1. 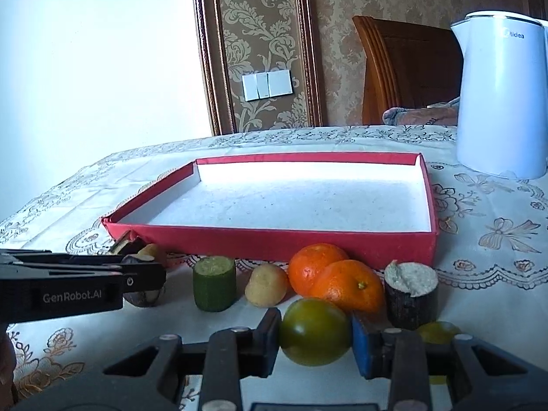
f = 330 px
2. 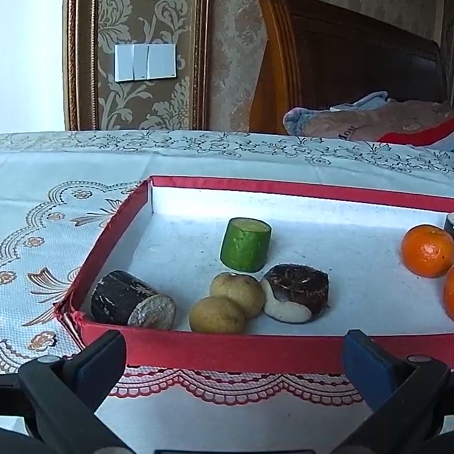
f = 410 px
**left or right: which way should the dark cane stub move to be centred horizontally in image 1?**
left

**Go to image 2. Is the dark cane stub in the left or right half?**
left

